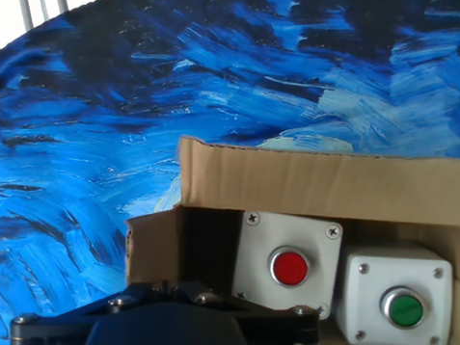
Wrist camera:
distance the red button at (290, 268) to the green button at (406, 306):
9 centimeters
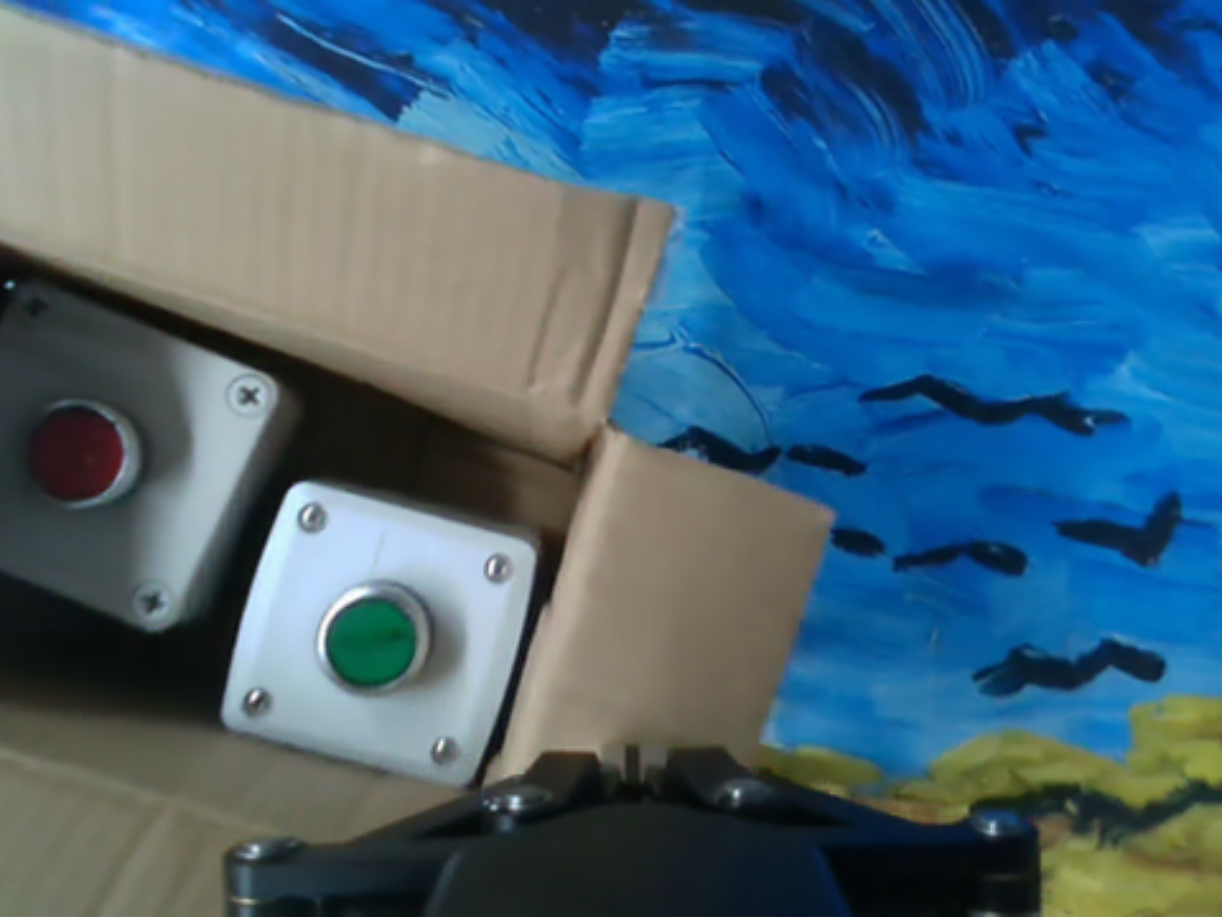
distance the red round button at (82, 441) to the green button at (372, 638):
9 centimeters
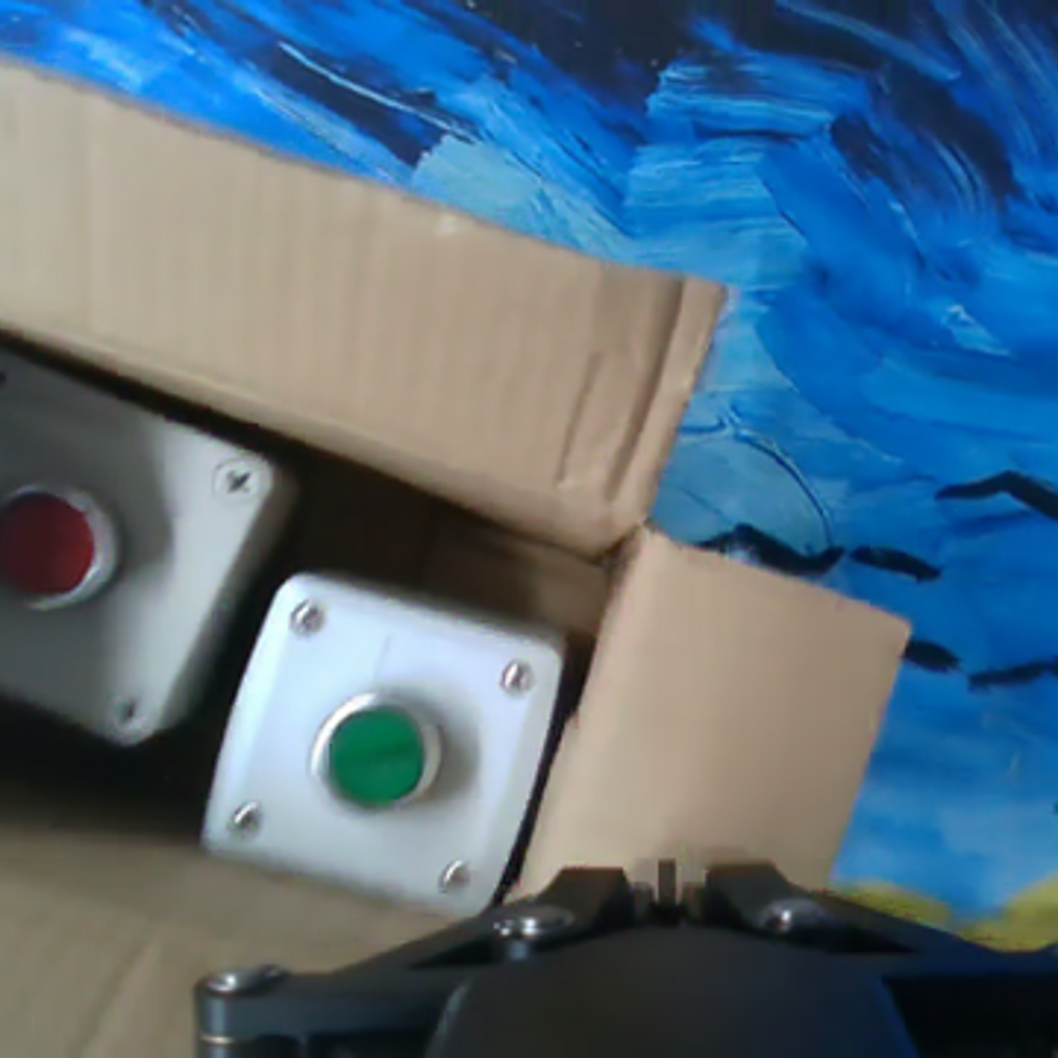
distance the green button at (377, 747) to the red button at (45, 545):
9 centimeters
